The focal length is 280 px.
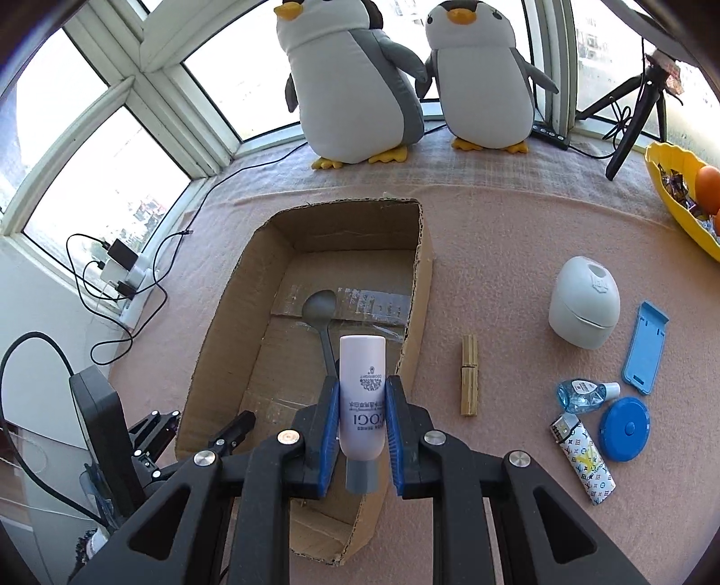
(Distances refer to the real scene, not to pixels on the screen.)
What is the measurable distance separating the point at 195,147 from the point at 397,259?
0.589 metres

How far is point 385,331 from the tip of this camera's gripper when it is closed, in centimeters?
10.0

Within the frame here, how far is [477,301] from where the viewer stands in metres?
0.216

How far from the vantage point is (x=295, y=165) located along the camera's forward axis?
42.7 cm

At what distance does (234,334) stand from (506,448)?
0.815 ft

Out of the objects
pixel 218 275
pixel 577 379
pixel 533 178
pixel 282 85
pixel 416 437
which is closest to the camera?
pixel 416 437

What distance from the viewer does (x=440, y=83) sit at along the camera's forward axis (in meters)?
0.241

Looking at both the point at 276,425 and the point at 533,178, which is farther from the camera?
the point at 533,178

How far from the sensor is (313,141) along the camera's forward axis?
35.2cm

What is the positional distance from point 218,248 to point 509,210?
1.327 ft

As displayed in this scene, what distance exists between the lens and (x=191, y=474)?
5.7 cm

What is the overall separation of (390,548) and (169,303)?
17.90 inches

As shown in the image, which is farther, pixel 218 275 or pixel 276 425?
pixel 218 275

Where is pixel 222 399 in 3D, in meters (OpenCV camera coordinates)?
(-0.130, 0.081, 0.228)

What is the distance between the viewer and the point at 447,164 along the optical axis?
0.304 metres

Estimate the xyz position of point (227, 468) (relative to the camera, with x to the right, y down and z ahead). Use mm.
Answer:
(-41, 47, 67)

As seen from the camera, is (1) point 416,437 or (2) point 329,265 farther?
(2) point 329,265

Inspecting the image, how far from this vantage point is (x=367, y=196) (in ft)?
1.036

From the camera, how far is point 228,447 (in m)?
0.185

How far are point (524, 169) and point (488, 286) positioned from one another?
181 millimetres

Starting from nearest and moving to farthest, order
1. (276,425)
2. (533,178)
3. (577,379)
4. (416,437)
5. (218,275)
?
1. (416,437)
2. (577,379)
3. (276,425)
4. (533,178)
5. (218,275)

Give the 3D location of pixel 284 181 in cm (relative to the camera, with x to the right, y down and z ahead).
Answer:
(-12.8, -21.8, 41.4)

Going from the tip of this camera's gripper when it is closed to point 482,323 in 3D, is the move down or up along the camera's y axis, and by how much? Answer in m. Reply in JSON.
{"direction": "up", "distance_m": 0.028}

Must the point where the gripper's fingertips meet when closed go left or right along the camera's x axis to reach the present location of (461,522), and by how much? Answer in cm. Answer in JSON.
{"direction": "right", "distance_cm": 2.1}

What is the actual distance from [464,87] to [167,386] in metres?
0.533

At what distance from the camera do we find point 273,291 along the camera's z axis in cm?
28.5

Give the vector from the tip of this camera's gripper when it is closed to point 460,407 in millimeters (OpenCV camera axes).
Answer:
(71, 33, 57)
